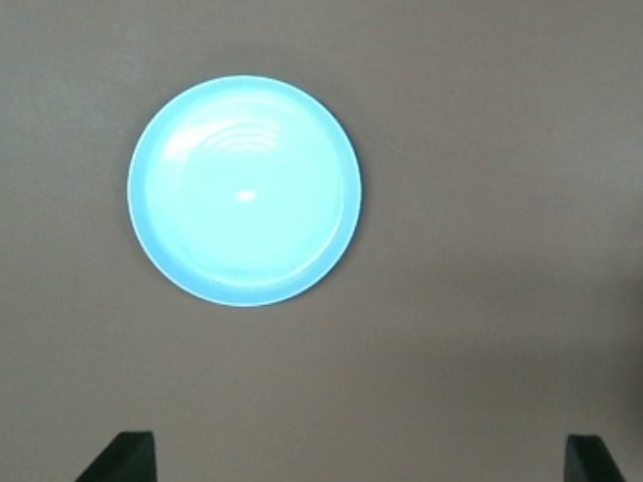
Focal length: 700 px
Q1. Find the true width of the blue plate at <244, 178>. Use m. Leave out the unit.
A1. 0.185

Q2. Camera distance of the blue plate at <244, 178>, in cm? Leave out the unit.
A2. 56.7

